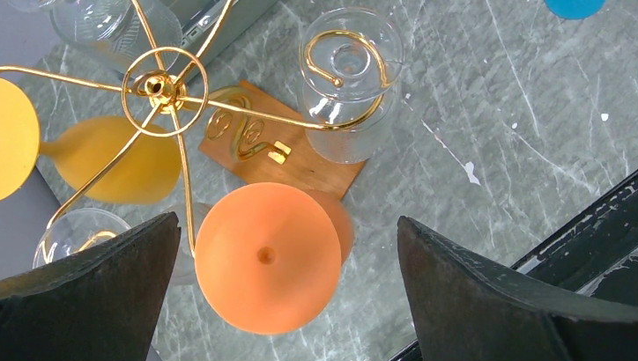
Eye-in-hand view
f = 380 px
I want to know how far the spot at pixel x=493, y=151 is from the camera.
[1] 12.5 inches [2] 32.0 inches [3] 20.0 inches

3

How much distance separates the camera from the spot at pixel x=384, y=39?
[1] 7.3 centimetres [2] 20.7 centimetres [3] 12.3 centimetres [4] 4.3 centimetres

2

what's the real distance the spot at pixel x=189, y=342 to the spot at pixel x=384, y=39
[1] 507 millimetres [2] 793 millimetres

1

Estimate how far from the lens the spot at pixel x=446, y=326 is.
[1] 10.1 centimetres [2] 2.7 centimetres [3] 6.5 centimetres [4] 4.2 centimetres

1

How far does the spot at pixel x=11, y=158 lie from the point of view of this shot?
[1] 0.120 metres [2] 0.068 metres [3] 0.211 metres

3

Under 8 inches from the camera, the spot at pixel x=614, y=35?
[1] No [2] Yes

1

